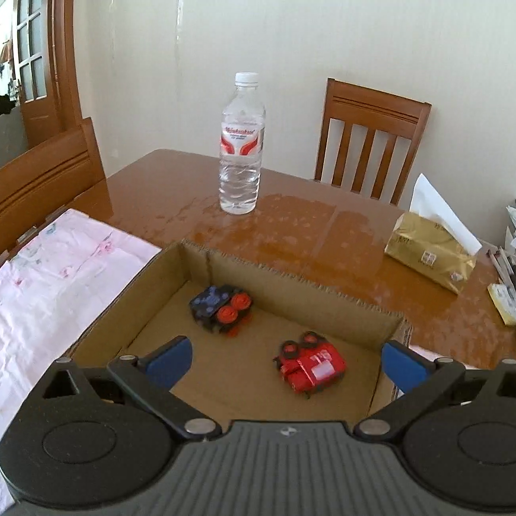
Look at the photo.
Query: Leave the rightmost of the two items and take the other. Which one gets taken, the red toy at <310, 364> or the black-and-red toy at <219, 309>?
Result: The black-and-red toy.
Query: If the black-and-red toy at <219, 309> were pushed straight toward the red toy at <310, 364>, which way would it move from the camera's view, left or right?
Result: Right.
